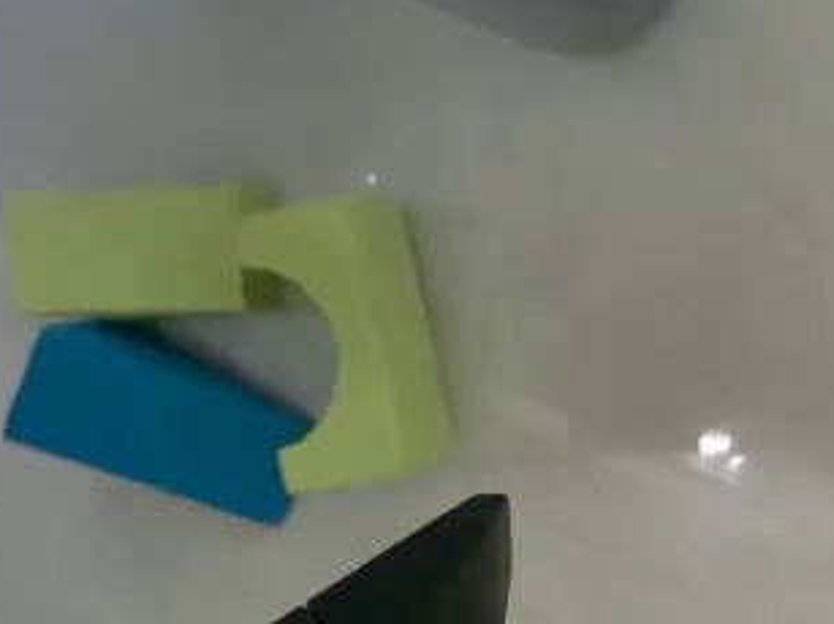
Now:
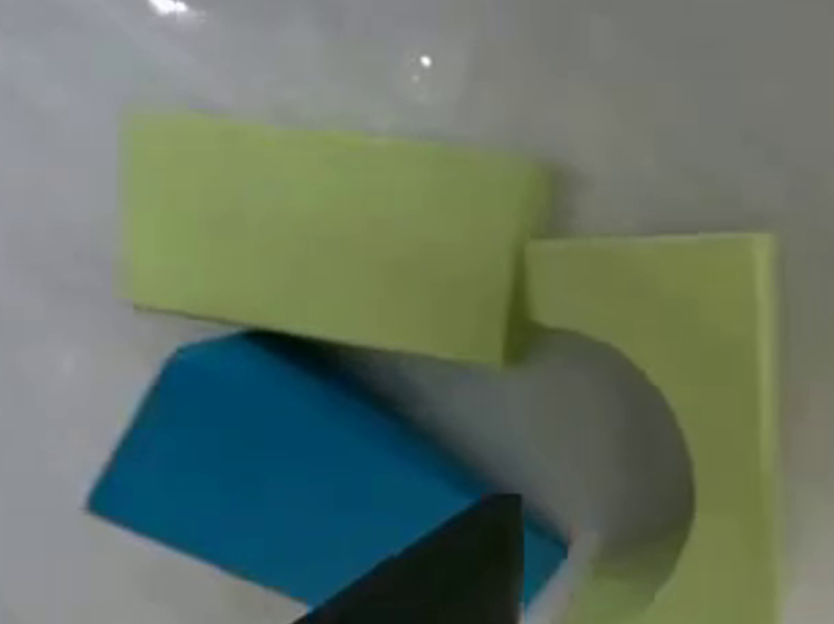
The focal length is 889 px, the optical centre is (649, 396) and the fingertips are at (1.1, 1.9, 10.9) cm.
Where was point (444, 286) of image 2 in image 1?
[199, 264]
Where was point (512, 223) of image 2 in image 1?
[232, 221]
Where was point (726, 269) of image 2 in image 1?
[332, 219]
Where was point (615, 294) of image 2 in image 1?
[272, 239]
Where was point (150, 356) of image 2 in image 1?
[29, 333]
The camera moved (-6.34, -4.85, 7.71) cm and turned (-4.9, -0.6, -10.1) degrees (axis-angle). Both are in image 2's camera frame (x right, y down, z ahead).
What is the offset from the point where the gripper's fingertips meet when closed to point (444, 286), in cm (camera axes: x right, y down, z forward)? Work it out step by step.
In image 1: (199, 264)
Lens distortion: small
Without the rotation = (199, 264) rotated by (4.9, 0.6, 10.1) degrees = (239, 108)
Parallax in x = 239 - 444 = -205 px
Pixels from centre = 239 - 649 = -410 px
Depth = (focal length × move right - pixels from centre × move ahead) / parallax = (889 × (-6.34) - (-410) × 7.71) / (-205) = (-5636.26 - (-3161.1)) / (-205) = -2475.16 / (-205) = 12.1 cm
Right of the camera = (x - centre x) × depth / focal length = (444 - 649) × 12.1 / 889 = -2.8 cm
Down from the camera = (y - centre y) × depth / focal length = (286 - 396) × 12.1 / 889 = -1.5 cm
From the fingertips = (right, down, depth) - fingertips = (-2.8, -1.5, 12.1) - (1.1, 1.9, 10.9) = (-3.9, -3.4, 1.2) cm
Between the fingers? no
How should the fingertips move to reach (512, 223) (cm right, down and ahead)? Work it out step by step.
In image 1: (232, 221)
Lens distortion: small
Without the rotation = (232, 221) rotated by (4.9, 0.6, 10.1) degrees = (278, 70)
Parallax in x = 278 - 512 = -234 px
Pixels from centre = 278 - 649 = -371 px
Depth = (focal length × move right - pixels from centre × move ahead) / parallax = (889 × (-6.34) - (-371) × 7.71) / (-234) = (-5636.26 - (-2860.41)) / (-234) = -2775.85 / (-234) = 11.9 cm
Right of the camera = (x - centre x) × depth / focal length = (512 - 649) × 11.9 / 889 = -1.8 cm
Down from the camera = (y - centre y) × depth / focal length = (223 - 396) × 11.9 / 889 = -2.3 cm
From the fingertips = (right, down, depth) - fingertips = (-1.8, -2.3, 11.9) - (1.1, 1.9, 10.9) = (-2.9, -4.2, 1.0) cm
Between the fingers? no
